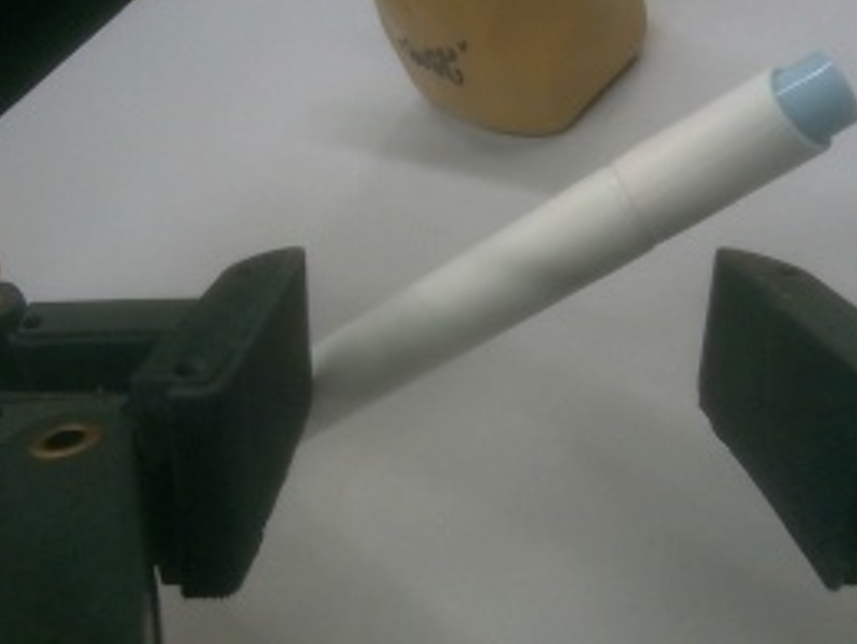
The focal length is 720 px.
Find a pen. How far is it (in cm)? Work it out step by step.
Pixel: (572, 257)
Edges: (547, 201), (593, 281)
Size in pixels = √((593 - 547)² + (281 - 201)²) = 92 px
Physical size ≈ 1.2 cm
Depth = focal length · physical size / size in pixels = 720 · 1.2 / 92 = 9.4 cm
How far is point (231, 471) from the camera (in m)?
0.068
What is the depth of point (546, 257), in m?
0.096
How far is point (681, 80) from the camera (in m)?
0.218
